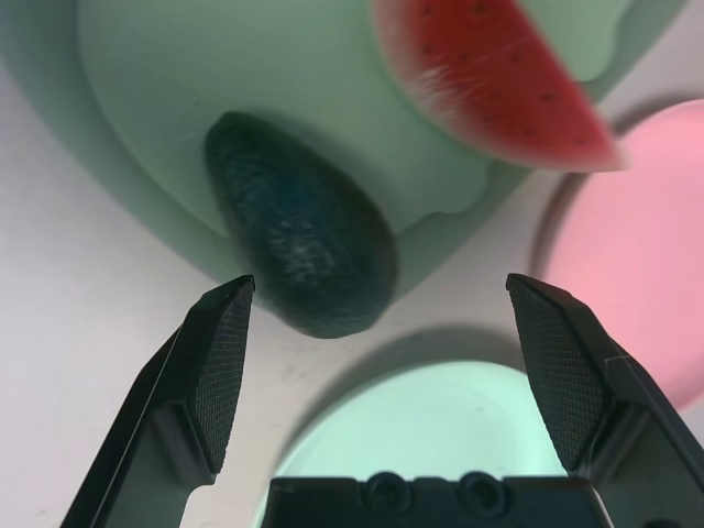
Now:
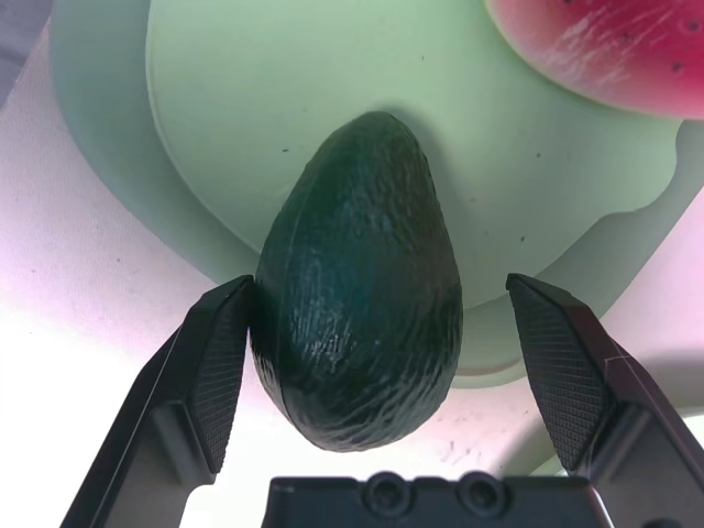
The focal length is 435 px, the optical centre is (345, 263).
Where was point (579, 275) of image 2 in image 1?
[408, 252]
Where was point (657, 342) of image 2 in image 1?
[451, 312]
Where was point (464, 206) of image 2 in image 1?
hidden
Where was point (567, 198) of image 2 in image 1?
[410, 193]
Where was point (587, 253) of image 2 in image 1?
[417, 237]
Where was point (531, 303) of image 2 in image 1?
on the gripper
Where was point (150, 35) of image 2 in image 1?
out of view
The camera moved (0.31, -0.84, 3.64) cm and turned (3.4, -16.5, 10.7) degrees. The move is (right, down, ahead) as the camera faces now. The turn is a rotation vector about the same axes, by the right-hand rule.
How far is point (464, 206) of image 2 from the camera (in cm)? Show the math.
Match in image 1: hidden, so can't triangulate
Depth by eye ≈ 15.2 cm
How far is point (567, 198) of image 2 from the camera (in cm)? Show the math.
Match in image 1: (410, 193)
Lens distortion: small
Corrected for the turn = (410, 193) rotated by (-3.4, 16.5, -10.7) degrees = (532, 190)
Shift in x = 532 − 567 = -35 px
Pixels from centre = 532 − 345 = 187 px
Depth = (focal length × move right − pixels from centre × move ahead) ÷ shift = (435 × 0.31 − 187 × 3.64) ÷ (-35) = (134.85 − 680.68) ÷ (-35) = -545.83 ÷ (-35) = 15.6 cm
